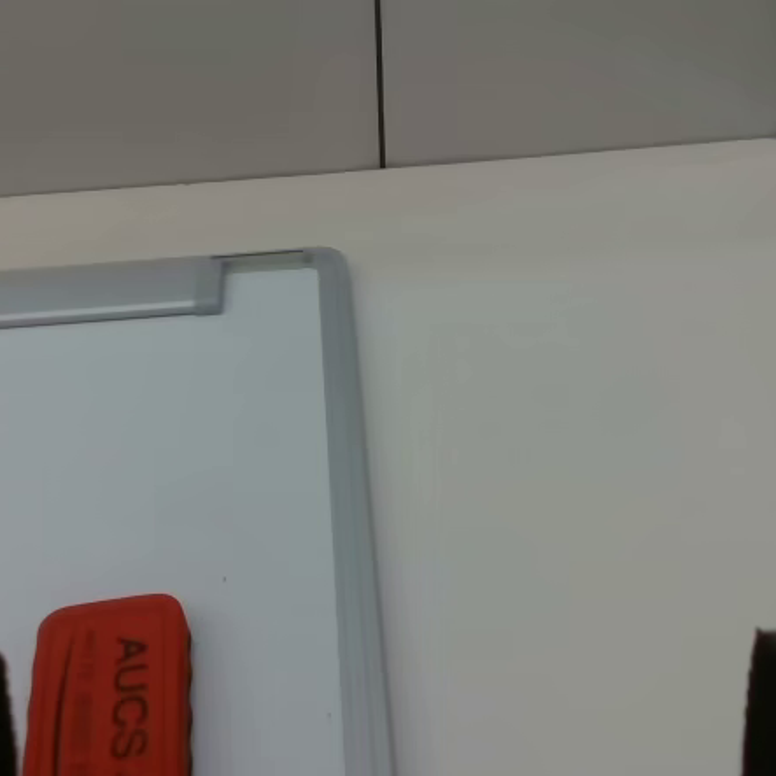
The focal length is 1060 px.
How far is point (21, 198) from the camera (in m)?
0.642
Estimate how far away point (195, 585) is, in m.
0.447
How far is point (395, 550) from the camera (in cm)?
45.6
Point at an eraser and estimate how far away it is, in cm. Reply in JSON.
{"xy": [112, 719], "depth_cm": 38.6}
